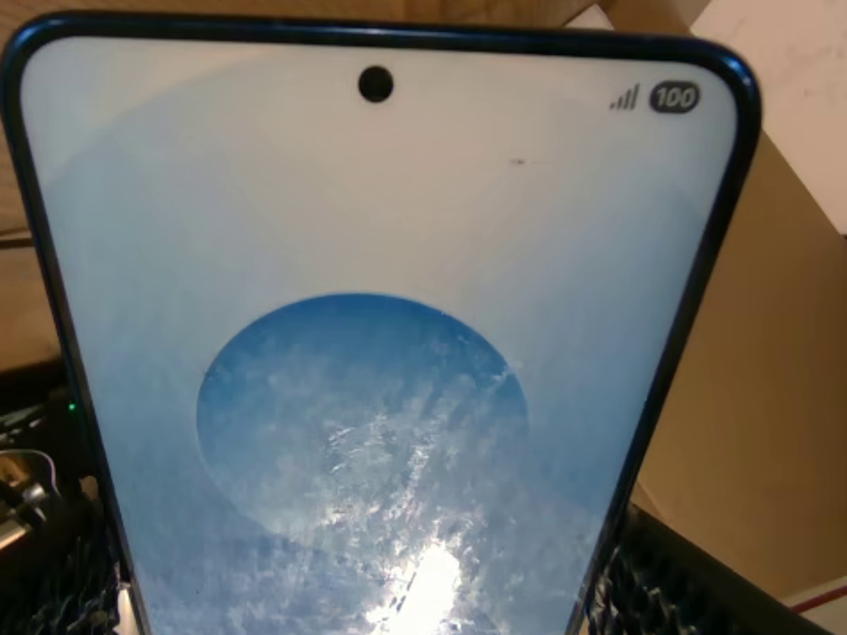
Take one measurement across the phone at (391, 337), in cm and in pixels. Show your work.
True size ≈ 7.5 cm
Edges: (58, 324), (679, 349)
Size in the image = √((679 - 58)² + (349 - 324)²) = 622 px
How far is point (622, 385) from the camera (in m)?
0.071
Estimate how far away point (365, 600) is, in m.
0.088
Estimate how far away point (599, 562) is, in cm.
8.4
